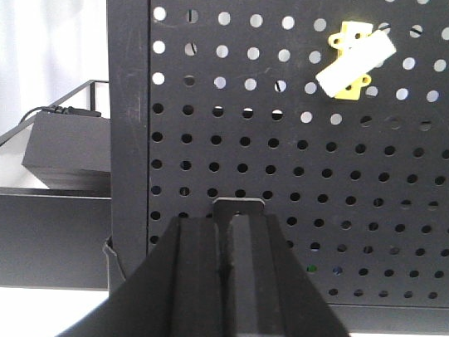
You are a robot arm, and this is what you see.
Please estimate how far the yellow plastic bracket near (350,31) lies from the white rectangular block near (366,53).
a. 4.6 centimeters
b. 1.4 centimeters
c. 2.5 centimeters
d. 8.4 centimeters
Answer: b
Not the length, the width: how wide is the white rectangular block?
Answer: 1.3 centimeters
